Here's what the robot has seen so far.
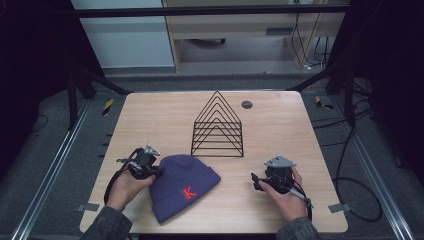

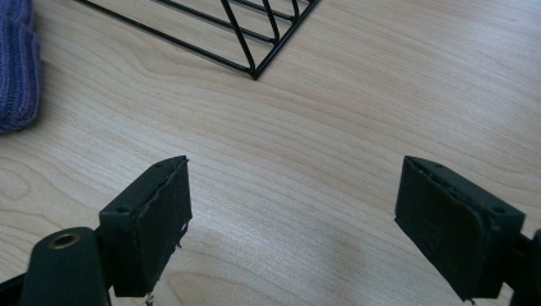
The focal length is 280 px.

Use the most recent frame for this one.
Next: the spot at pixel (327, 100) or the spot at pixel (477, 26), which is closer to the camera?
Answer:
The spot at pixel (327, 100).
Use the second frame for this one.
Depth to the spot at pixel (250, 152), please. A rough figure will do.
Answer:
~15 cm.
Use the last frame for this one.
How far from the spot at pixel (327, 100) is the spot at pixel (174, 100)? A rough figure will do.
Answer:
~9 cm.
